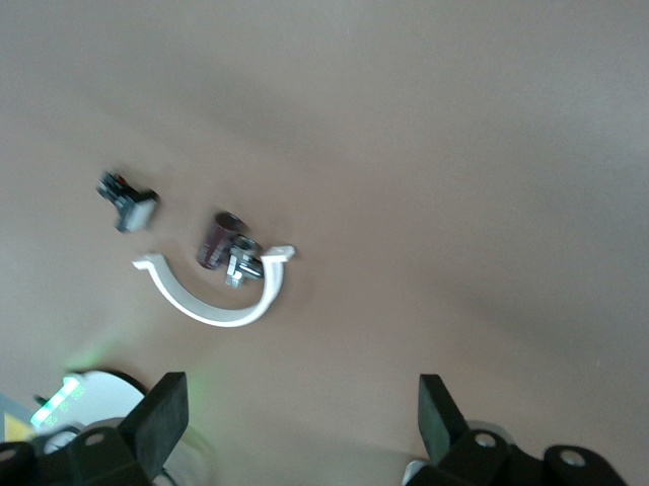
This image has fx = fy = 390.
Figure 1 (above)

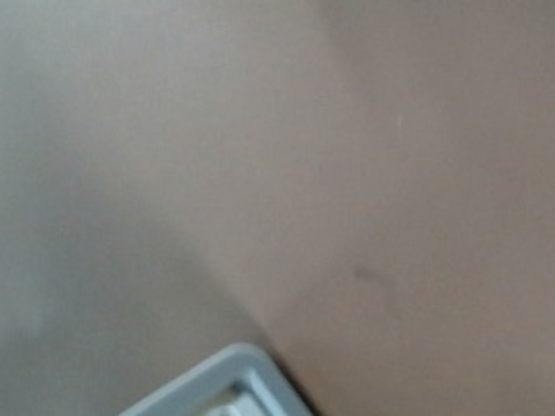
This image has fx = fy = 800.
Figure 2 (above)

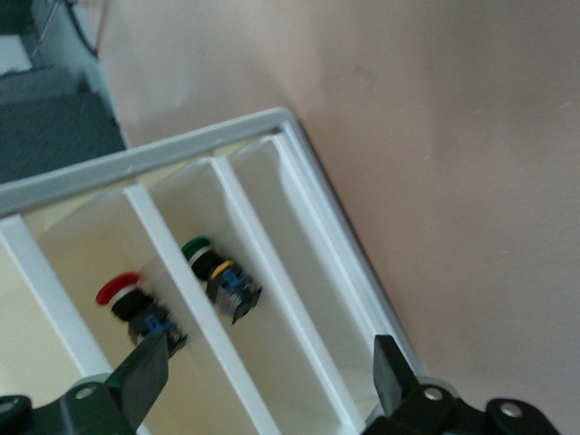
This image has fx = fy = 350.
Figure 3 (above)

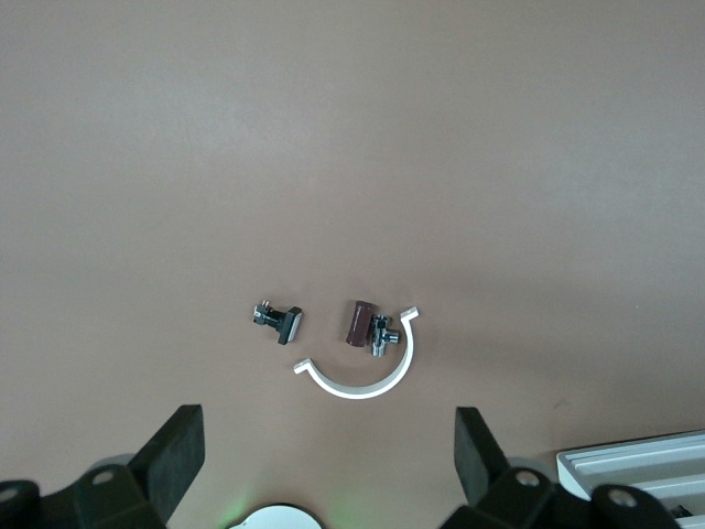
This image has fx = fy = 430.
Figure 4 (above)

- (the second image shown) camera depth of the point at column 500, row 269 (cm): 27
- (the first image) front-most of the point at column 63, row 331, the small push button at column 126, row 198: small push button at column 126, row 198
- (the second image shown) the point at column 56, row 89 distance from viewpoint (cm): 42
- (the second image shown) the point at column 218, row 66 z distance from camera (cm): 33
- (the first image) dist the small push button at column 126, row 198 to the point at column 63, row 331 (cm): 31
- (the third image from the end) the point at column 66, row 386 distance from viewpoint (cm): 52
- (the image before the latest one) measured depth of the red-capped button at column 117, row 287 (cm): 29
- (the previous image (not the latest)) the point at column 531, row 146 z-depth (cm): 20
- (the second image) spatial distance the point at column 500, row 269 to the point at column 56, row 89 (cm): 25
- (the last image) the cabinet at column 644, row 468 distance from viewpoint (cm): 64
